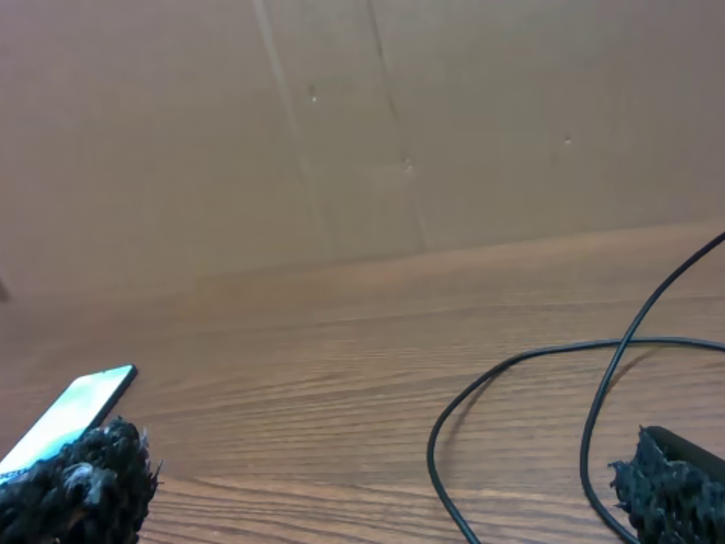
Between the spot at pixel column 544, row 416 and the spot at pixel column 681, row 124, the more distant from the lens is the spot at pixel column 681, row 124.
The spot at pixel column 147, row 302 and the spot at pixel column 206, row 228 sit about 15 centimeters from each other.
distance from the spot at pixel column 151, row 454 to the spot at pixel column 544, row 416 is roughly 33 centimeters
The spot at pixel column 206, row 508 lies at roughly 36 centimeters from the camera.
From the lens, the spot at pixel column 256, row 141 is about 65 centimeters away.
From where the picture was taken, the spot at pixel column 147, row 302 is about 76 centimeters away.
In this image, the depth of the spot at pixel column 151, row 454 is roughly 43 centimeters.
